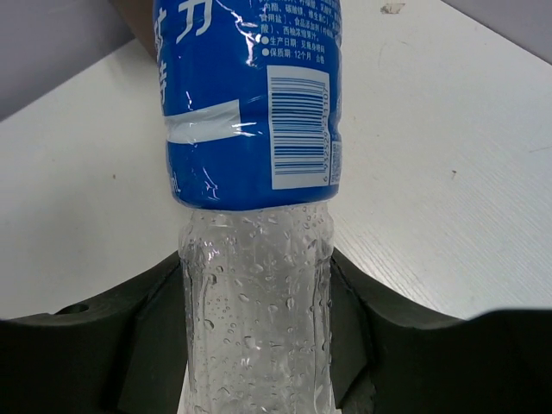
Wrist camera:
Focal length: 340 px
point (x=438, y=80) distance from lens (meters) = 0.388
point (x=492, y=245) z distance from camera (meters) = 0.302
nearest to cam (point (x=504, y=177)|point (x=134, y=122)) = point (x=504, y=177)
depth reading for point (x=75, y=14) (meters) = 0.535
